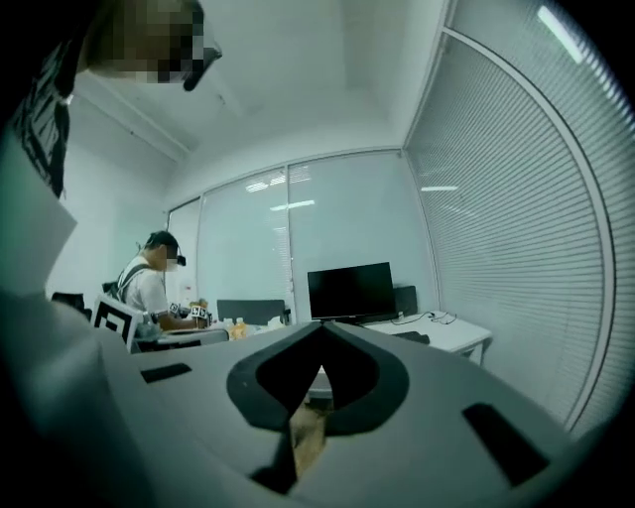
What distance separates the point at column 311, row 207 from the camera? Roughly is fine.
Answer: Around 55 inches.
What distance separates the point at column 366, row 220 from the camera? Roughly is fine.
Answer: Around 50 inches.
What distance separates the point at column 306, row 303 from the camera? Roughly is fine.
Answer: Around 50 inches.
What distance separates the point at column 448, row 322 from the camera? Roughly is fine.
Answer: Around 29 inches.
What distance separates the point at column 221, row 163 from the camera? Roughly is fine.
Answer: Around 69 inches.
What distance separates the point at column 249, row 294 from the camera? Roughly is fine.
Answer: Around 54 inches.
